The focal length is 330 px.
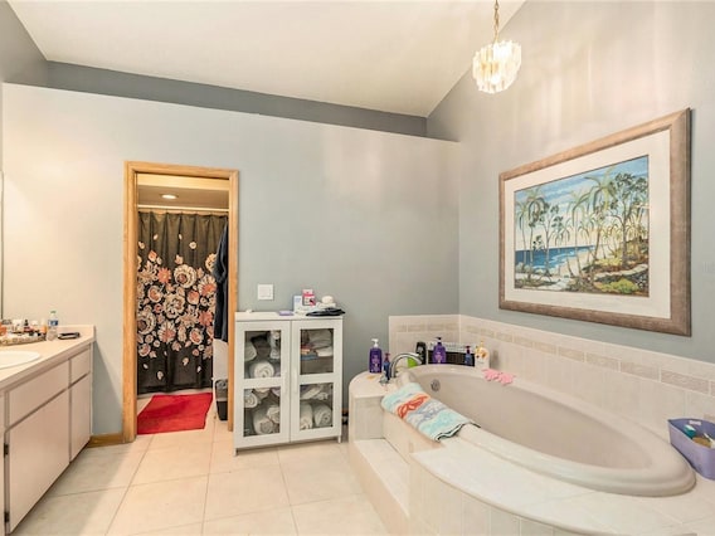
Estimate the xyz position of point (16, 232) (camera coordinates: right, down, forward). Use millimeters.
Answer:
(-2273, -239, 2099)

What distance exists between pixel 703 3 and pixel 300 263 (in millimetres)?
2501

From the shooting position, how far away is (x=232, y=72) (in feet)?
9.09

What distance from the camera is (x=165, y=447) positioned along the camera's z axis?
231cm

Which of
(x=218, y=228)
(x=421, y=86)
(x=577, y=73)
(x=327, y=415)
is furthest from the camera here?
(x=218, y=228)

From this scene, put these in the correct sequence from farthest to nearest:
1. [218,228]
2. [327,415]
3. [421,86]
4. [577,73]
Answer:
[218,228] → [421,86] → [327,415] → [577,73]

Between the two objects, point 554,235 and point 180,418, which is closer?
point 554,235

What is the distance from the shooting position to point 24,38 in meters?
2.22

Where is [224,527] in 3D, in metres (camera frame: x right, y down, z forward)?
(-0.66, 1.28, 1.60)

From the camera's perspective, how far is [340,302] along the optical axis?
2.79 m

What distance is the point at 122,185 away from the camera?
231 centimetres

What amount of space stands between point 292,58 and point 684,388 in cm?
314

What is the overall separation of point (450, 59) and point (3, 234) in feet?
11.4

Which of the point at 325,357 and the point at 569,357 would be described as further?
the point at 325,357

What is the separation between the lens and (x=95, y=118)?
7.39 ft

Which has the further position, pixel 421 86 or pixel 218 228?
pixel 218 228

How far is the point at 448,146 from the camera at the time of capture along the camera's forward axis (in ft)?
10.1

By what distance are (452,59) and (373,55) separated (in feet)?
2.13

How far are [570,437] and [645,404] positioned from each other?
397mm

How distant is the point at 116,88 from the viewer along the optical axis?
2699mm

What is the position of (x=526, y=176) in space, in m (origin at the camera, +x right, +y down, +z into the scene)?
(1.14, -0.62, 2.34)

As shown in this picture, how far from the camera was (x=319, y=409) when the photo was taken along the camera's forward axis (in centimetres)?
248

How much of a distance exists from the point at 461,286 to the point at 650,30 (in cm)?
196
